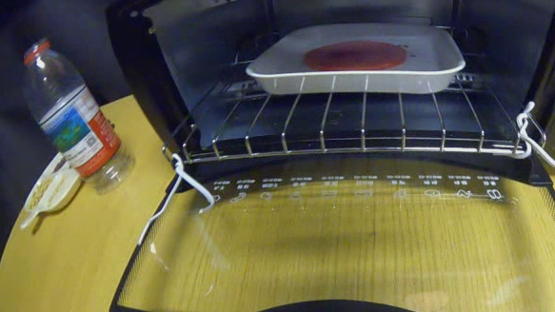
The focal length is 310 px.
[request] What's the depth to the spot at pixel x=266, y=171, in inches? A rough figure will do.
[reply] 9 inches
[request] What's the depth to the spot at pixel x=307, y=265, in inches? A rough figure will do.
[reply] 6 inches
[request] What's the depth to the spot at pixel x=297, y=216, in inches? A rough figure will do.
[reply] 8 inches
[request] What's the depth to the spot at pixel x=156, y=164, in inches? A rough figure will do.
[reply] 12 inches
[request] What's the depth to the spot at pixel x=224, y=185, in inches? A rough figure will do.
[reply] 9 inches
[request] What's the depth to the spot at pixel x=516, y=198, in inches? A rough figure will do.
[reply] 6 inches
